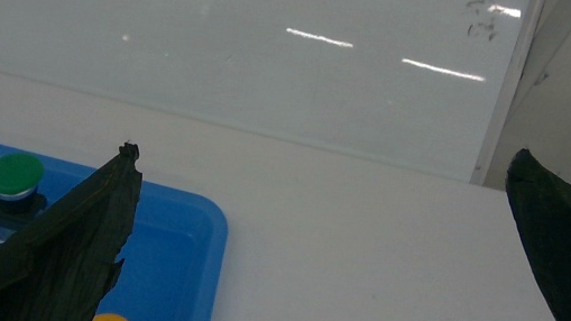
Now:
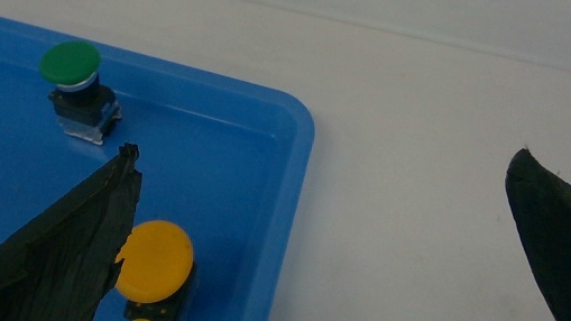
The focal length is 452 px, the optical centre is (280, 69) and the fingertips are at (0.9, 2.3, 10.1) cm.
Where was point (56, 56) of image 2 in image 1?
[2, 167]
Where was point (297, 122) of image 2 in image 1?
[214, 223]
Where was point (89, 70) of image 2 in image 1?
[33, 180]
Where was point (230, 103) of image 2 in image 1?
[153, 207]
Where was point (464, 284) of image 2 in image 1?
out of view
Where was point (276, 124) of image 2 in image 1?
[194, 224]
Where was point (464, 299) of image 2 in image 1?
out of view
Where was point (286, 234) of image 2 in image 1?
out of view
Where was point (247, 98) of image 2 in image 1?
[169, 202]
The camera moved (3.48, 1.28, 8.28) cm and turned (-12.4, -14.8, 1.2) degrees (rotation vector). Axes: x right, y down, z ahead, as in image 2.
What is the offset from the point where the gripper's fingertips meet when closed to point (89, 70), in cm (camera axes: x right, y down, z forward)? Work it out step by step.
Same point in image 1: (33, 180)
Lens distortion: small
Corrected for the turn = (33, 180) rotated by (12.4, 14.8, -1.2) degrees = (174, 77)
Parallax in x = 174 − 89 = 85 px
Pixels from centre = 174 − 280 = -106 px
Depth = (focal length × move right − pixels from centre × move ahead) ÷ parallax = (452 × 3.48 − (-106) × 8.28) ÷ 85 = (1572.96 − (-877.68)) ÷ 85 = 2450.64 ÷ 85 = 28.8 cm
Right of the camera = (x − centre x) × depth ÷ focal length = (89 − 280) × 28.8 ÷ 452 = -12.2 cm
Down from the camera = (y − centre y) × depth ÷ focal length = (70 − 69) × 28.8 ÷ 452 = 0.1 cm
Offset = (right, down, depth) − fingertips = (-12.2, 0.1, 28.8) − (0.9, 2.3, 10.1) = (-13.1, -2.2, 18.7) cm
Is that point where the fingertips would close? no
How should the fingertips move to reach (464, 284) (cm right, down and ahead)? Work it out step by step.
Same point in image 1: out of view, so can't triangulate
Depth ≈ 29.5 cm
Right of the camera ≈ 12.2 cm
Down from the camera ≈ 14.1 cm
Offset = (right, down, depth) − fingertips = (12.2, 14.1, 29.5) − (0.9, 2.3, 10.1) = (11.3, 11.8, 19.4) cm
Is that point where the fingertips would close? no
